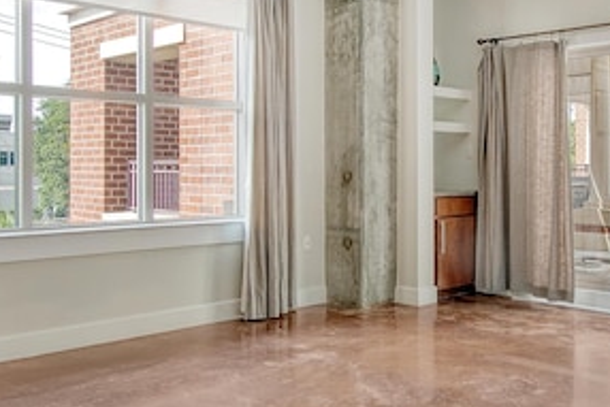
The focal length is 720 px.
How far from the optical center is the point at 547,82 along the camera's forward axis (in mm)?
5793

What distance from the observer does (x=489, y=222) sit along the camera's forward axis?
6191 mm

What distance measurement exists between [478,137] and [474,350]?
2487mm

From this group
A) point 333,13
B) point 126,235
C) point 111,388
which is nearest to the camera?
point 111,388

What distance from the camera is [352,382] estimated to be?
389 cm

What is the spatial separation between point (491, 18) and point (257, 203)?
9.33 feet

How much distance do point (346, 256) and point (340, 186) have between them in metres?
0.58

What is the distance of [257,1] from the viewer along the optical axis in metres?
5.43

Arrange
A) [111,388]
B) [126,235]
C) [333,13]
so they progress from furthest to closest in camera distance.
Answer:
1. [333,13]
2. [126,235]
3. [111,388]

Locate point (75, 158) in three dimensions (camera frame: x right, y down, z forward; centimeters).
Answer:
(-149, -30, 501)

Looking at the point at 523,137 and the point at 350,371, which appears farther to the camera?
the point at 523,137

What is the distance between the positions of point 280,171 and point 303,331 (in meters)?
1.22

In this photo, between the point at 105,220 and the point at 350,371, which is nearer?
the point at 350,371

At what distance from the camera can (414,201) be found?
594 cm

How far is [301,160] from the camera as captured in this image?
5939 mm

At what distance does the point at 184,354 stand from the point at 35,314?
0.95 meters

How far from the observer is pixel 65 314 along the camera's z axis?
485 centimetres

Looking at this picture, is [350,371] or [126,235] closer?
[350,371]

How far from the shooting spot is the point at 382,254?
594cm

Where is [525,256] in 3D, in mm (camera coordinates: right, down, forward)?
(1897, 457, 5990)

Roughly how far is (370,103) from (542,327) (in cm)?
221

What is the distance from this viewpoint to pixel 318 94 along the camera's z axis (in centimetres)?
602

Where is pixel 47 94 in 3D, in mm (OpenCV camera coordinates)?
(-1598, -697, 4795)
